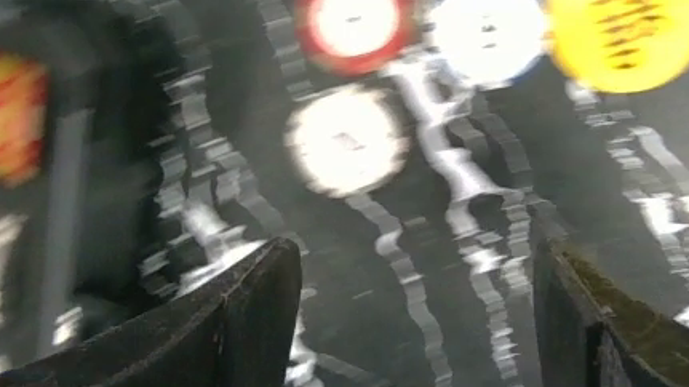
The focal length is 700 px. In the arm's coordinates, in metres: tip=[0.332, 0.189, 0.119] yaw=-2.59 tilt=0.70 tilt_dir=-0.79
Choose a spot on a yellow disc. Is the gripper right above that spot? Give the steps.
Yellow disc: pixel (629, 2)
Going straight down, the gripper lands at: (476, 167)
Offset right in the image ≈ 0.051 m
Offset up in the image ≈ 0.057 m
Image right, in the arm's axes = (cos(yaw), sin(yaw)) = (cos(-2.59), sin(-2.59)) = (-0.852, -0.524)
Image up, in the arm's axes = (-sin(yaw), cos(yaw)) = (0.524, -0.852)
Move = offset right × image right + offset up × image up = 0.051 × (-0.852, -0.524) + 0.057 × (0.524, -0.852) = (-0.014, -0.075) m
Target = tip + move = (0.332, 0.189) + (-0.014, -0.075) = (0.318, 0.114) m
Length of the move = √((-0.014)² + (-0.075)²) = 0.076 m
Lined up (within 0.02 m)? 0.076 ≥ 0.02, so no
